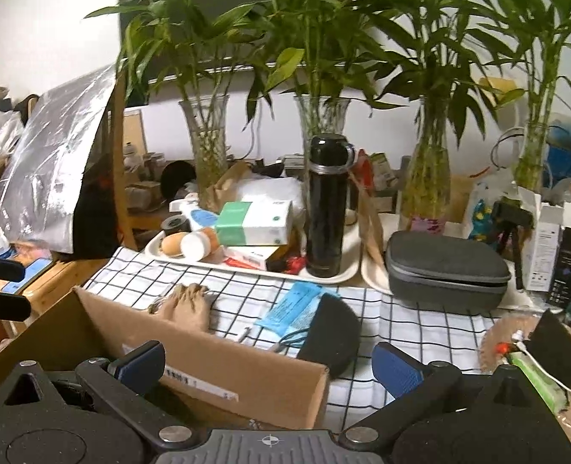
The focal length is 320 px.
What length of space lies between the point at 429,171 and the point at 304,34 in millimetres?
351

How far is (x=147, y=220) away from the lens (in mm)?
1014

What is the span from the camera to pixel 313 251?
0.549 m

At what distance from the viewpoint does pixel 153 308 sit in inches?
19.03

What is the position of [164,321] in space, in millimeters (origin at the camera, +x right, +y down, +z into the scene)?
(-95, 69, 228)

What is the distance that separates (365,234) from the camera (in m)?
0.566

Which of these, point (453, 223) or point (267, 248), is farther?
point (453, 223)

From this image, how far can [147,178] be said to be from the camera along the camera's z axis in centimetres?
121.5

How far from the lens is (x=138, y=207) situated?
1043 millimetres

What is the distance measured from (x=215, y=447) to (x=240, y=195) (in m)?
0.661

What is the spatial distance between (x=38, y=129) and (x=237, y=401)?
103.1 cm

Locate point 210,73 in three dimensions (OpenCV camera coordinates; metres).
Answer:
(-0.152, -0.337, 0.598)

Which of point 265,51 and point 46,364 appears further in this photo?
point 265,51

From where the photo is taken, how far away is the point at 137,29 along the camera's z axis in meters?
0.492

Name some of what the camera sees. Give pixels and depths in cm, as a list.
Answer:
- shallow woven basket (499,346): 36.6 cm
- grey zip case (444,265): 44.0 cm
- blue packet (296,308): 47.0 cm
- tall black flask (327,206): 50.0 cm
- barcode label (198,384): 23.9 cm
- green-and-white tissue box (255,223): 56.2 cm

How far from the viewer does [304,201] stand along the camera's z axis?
65.9 cm

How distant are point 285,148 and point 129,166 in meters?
0.663

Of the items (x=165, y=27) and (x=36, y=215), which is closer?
(x=165, y=27)
